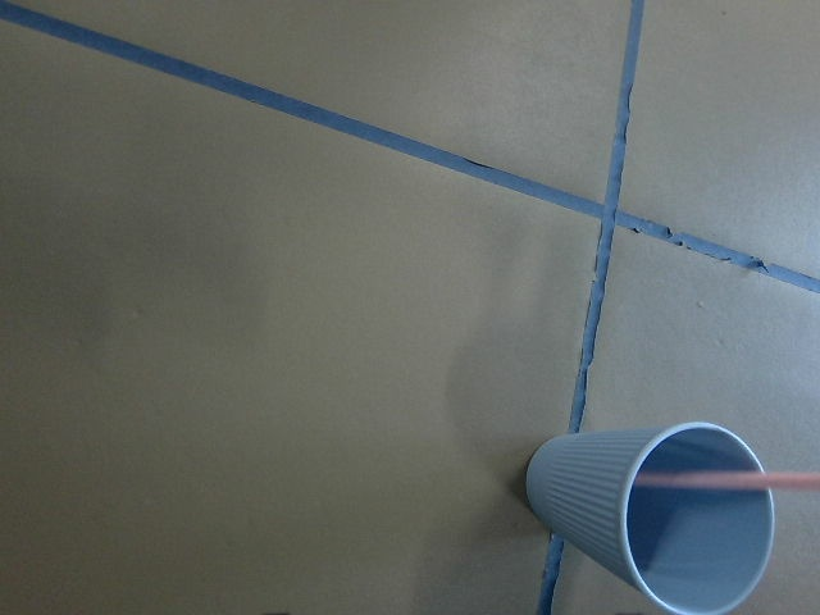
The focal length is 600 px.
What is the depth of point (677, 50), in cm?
42.7
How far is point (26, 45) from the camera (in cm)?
30.3
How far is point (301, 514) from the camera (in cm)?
31.6
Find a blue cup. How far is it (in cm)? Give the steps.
Position in the image: (693, 547)
Endpoints: (540, 518), (773, 518)
Apparent size = 773 - 540 = 233 px
Real size ~ 11.6 cm
Distance from the camera = focal length * real size / apparent size = 600 * 11.6 / 233 = 29.9 cm
